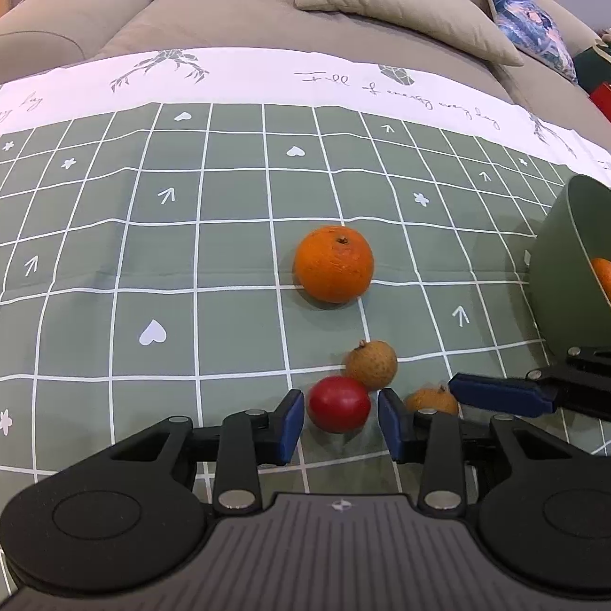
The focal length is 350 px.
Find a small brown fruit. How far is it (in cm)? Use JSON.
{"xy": [372, 364], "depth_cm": 16.8}
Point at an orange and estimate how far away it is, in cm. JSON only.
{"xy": [332, 257], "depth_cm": 18.0}
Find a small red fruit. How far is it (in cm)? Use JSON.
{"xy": [338, 402], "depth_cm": 15.4}
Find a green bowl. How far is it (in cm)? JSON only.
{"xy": [588, 223], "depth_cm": 26.9}
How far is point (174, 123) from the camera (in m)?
0.24
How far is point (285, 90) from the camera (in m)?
0.30
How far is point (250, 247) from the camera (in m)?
0.21
